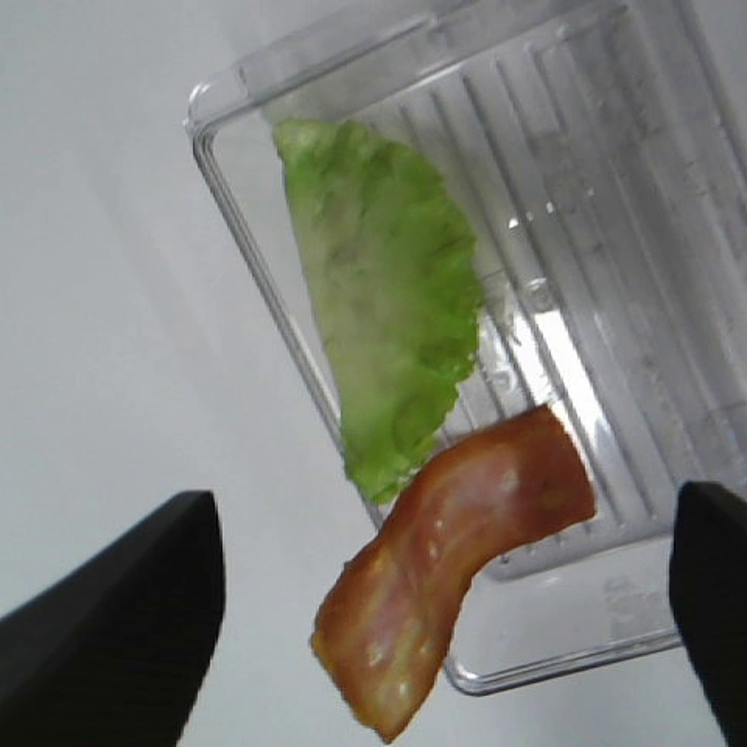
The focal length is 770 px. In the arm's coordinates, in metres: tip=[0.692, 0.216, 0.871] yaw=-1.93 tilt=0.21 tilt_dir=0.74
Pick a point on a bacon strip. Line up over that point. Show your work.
Bacon strip: at (511, 486)
Where the gripper would land: (516, 323)
Error right in the picture ≈ 0.002 m
Error up in the picture ≈ -0.056 m
Picture right, in the arm's axes = (cos(yaw), sin(yaw)) = (cos(-1.93), sin(-1.93)) = (-0.352, -0.936)
Picture up, in the arm's axes = (-sin(yaw), cos(yaw)) = (0.936, -0.352)
Move = error right * picture right + error up * picture up = 0.002 * (-0.352, -0.936) + (-0.056) * (0.936, -0.352) = (-0.053, 0.018) m
Target = tip + move = (0.692, 0.216) + (-0.053, 0.018) = (0.639, 0.234) m
Distance to move = sqrt((-0.053)^2 + 0.018^2) = 0.056 m
Lined up before moving (within 0.02 m)? 0.056 >= 0.02, so no
